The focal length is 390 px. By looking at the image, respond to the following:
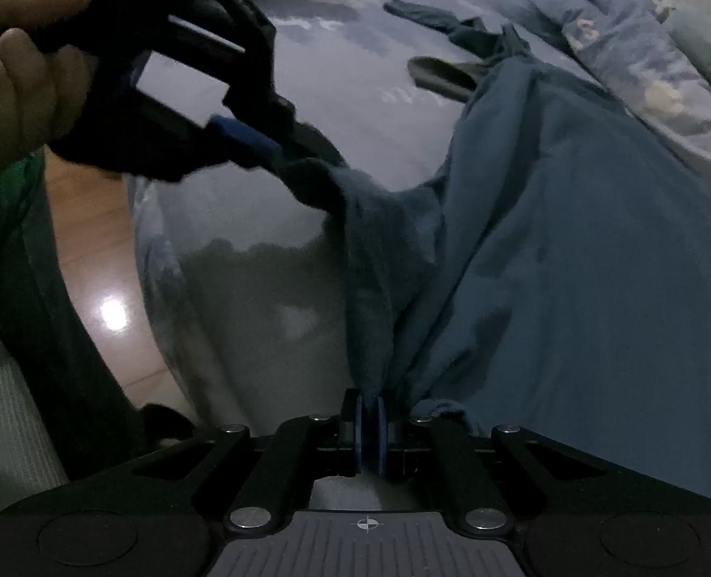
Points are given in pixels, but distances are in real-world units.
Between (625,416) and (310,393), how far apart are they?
17.7 cm

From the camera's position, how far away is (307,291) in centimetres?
19.3

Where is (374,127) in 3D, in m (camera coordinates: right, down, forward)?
(0.013, -0.120, 0.285)

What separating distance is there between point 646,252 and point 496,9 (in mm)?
833

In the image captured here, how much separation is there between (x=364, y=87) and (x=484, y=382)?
0.876ft

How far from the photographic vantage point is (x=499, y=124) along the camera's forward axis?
0.270 m

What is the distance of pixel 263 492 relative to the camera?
6.2 centimetres

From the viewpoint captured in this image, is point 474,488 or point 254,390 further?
point 254,390

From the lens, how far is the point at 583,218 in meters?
0.256

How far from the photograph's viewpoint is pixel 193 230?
20.2 centimetres

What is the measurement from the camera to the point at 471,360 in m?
0.176

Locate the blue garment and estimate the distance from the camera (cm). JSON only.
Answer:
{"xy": [586, 267], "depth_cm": 23.4}

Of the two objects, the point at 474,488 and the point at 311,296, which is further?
the point at 311,296

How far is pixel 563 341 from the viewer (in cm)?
20.2

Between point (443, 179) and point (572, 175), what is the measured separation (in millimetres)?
124

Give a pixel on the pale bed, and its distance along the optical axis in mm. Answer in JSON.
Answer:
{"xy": [320, 81], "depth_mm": 313}

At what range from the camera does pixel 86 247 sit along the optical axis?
677mm

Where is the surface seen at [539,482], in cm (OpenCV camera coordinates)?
(3.3, 3.5, 6.1)

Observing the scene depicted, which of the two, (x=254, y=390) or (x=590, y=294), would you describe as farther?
(x=590, y=294)
